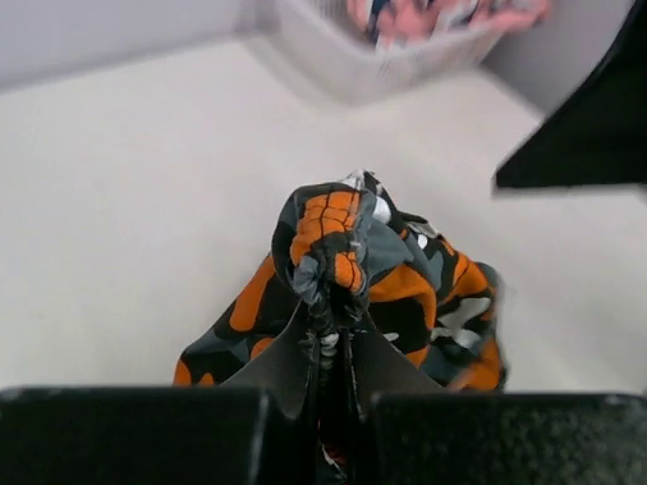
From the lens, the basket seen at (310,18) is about 0.645 m away.
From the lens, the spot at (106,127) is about 0.605 m away.
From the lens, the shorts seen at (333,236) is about 0.109 m away.
